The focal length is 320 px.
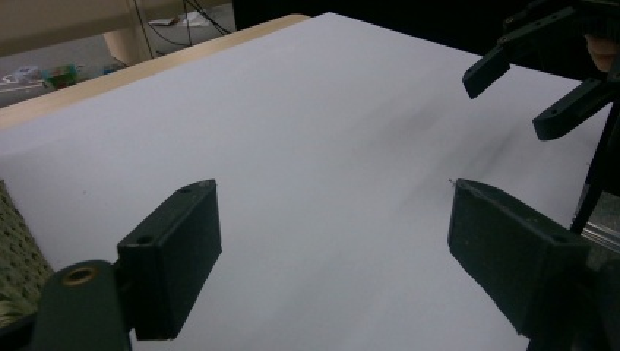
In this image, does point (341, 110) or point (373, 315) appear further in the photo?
point (341, 110)

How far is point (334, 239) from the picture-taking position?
0.254 metres

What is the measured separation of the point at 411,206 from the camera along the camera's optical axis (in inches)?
11.11

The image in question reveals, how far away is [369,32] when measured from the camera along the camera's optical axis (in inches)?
22.99

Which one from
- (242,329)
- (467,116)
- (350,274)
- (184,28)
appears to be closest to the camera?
(242,329)

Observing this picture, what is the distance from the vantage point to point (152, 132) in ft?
1.145

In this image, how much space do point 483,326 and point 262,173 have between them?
21.5cm

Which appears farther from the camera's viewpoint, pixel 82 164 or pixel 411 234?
pixel 82 164

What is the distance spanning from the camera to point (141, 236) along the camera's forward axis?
6.8cm

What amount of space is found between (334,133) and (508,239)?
28.9 centimetres

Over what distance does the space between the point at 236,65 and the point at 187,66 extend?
0.069m

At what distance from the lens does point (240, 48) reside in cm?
51.5

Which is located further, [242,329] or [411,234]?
[411,234]

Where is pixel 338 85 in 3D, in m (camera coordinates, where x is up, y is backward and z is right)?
(0.124, -0.436, 0.039)

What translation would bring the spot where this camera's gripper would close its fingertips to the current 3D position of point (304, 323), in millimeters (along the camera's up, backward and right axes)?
(-89, -92, -13)

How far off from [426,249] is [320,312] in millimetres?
99

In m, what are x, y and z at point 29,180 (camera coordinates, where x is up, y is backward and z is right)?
(-0.005, -0.290, -0.258)

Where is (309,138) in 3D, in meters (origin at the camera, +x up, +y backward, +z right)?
(0.041, -0.350, -0.001)

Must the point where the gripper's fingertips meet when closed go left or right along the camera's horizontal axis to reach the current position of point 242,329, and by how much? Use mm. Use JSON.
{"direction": "left", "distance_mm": 53}

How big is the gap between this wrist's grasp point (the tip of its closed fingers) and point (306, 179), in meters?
0.190

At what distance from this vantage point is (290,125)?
0.367 metres

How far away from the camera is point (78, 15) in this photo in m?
1.305

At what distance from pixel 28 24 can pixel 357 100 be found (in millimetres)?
1486

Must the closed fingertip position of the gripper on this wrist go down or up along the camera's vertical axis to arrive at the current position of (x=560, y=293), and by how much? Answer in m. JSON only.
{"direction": "down", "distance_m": 0.017}

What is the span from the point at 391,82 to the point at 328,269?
0.310 meters

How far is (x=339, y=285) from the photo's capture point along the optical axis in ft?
0.739

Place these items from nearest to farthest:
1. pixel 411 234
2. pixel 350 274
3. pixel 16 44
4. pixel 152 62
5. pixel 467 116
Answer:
1. pixel 350 274
2. pixel 411 234
3. pixel 467 116
4. pixel 152 62
5. pixel 16 44
